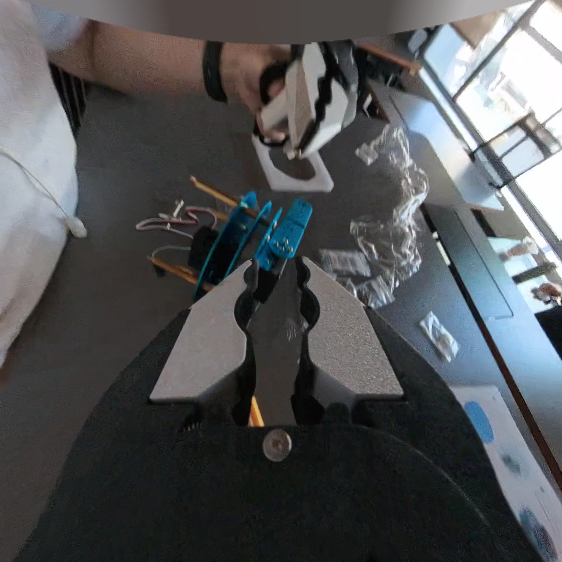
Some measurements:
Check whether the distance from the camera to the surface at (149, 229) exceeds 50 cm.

No.

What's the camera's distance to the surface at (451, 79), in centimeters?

Approx. 346.2 cm.

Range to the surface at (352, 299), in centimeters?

Approx. 9.9 cm.

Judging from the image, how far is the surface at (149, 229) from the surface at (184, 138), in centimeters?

Approx. 17.7 cm.

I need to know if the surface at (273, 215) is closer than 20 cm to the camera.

No.

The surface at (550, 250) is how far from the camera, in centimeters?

Approx. 245.2 cm.

